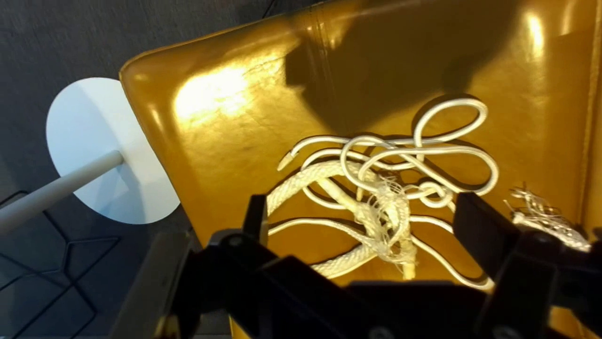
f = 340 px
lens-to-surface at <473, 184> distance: 35.3cm.
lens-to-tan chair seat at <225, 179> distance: 41.0cm.
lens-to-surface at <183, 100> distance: 38.2cm.
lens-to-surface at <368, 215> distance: 38.1cm.
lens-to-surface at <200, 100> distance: 37.9cm.
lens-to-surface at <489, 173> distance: 34.5cm.
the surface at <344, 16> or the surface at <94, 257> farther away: The surface at <94, 257>.
